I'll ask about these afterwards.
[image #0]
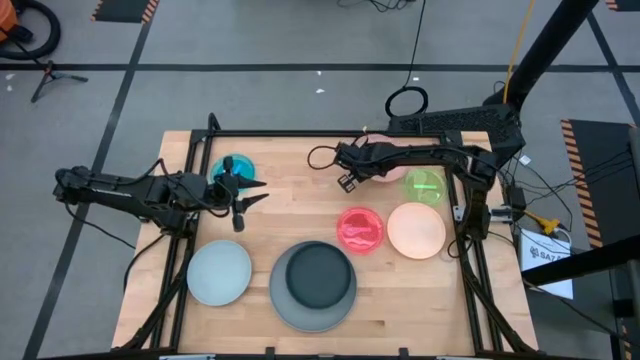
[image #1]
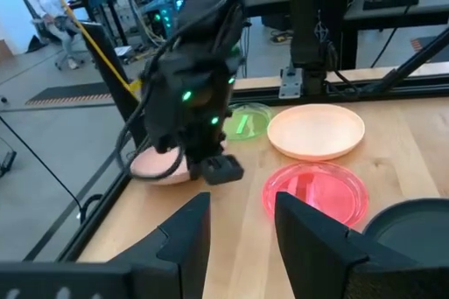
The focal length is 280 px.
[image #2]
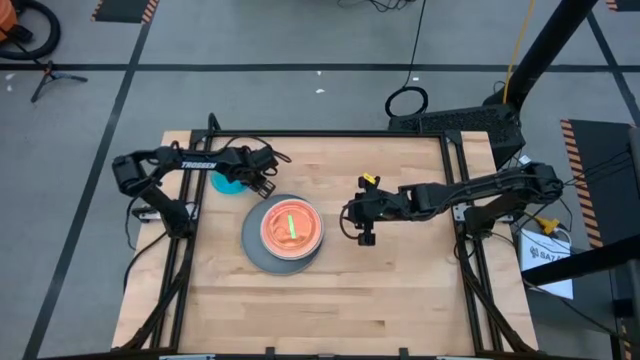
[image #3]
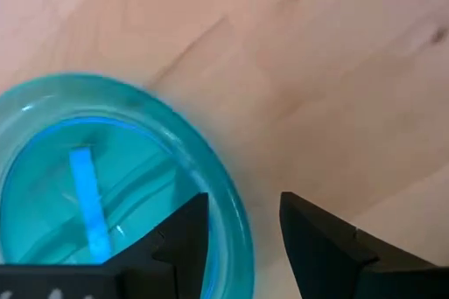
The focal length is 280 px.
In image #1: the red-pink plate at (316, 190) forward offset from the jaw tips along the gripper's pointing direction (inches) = 12.6
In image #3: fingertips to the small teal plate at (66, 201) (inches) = 3.6
